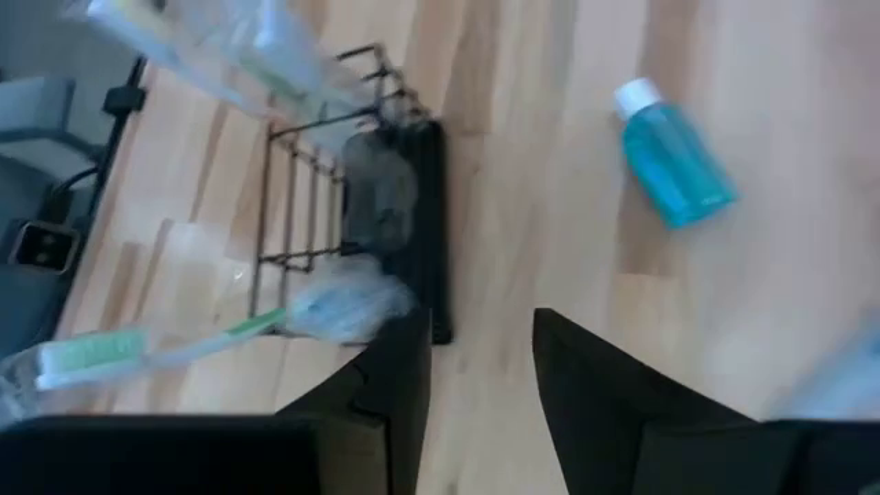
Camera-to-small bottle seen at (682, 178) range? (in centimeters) 24.8
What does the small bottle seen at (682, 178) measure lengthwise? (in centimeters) 9.1
